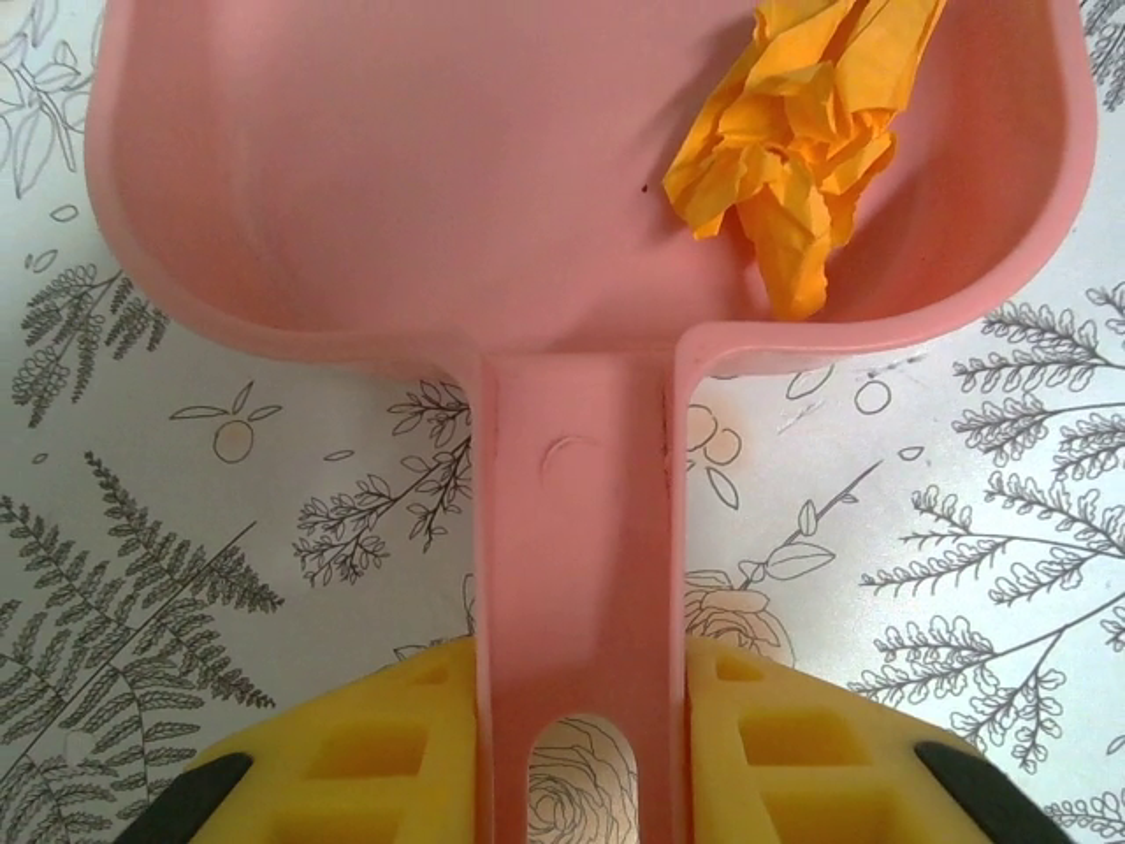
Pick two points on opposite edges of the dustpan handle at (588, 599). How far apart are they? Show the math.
True size: about 2.2 cm
Edge pixels: (478, 600), (680, 599)
Size in pixels = sqrt((680 - 478)^2 + (600 - 599)^2) = 202 px
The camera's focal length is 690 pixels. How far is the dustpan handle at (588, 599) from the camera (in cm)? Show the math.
Depth = focal length * true size / size in pixels = 690 * 2.2 / 202 = 7.5 cm
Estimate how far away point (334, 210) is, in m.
0.120
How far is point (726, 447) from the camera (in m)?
0.123
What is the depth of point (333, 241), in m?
0.120
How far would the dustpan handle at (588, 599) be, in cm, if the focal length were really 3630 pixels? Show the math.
Depth = focal length * true size / size in pixels = 3630 * 2.2 / 202 = 39.5 cm
